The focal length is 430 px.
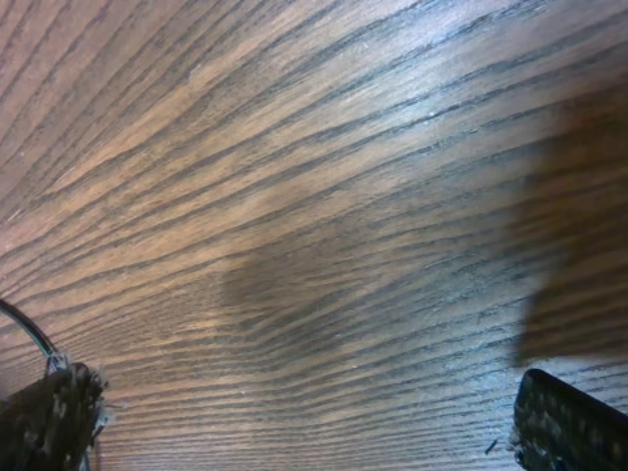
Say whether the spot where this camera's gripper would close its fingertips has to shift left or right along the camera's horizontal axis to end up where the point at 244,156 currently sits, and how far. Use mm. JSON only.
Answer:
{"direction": "left", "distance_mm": 19}

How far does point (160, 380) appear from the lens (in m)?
0.17

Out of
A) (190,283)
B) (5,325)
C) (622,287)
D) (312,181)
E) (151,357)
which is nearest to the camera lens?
(622,287)

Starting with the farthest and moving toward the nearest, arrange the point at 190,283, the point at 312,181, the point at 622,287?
1. the point at 190,283
2. the point at 312,181
3. the point at 622,287

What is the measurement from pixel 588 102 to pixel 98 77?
0.434ft

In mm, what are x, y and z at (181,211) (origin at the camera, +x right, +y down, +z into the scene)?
(-42, -8, 136)

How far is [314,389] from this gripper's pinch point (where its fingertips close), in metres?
0.04

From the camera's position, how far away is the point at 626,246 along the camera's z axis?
0.09m

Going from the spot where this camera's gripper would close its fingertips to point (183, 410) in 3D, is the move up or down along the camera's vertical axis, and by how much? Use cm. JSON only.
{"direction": "down", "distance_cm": 3.6}

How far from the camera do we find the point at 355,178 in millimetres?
108

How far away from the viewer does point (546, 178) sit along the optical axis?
9.1cm

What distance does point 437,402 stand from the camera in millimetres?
120

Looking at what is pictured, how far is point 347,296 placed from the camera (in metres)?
0.12

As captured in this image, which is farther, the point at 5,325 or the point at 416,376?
the point at 5,325

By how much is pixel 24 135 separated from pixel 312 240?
0.12 m

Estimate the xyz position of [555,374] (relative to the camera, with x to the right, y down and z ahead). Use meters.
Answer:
(0.059, 0.034, 0.104)

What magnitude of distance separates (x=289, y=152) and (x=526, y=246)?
0.06m

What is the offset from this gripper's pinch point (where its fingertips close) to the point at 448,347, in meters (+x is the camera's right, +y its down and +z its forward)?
(0.036, -0.005, 0.018)

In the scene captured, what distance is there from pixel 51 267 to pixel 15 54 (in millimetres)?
82

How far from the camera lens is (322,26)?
99 millimetres

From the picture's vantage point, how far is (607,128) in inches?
3.28

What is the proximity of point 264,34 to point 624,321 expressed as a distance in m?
0.11

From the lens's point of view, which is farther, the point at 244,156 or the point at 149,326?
the point at 149,326

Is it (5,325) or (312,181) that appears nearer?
(312,181)

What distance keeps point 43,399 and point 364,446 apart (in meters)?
0.10

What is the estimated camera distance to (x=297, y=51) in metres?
0.10

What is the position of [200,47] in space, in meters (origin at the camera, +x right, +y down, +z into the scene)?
(-0.030, -0.051, 0.114)
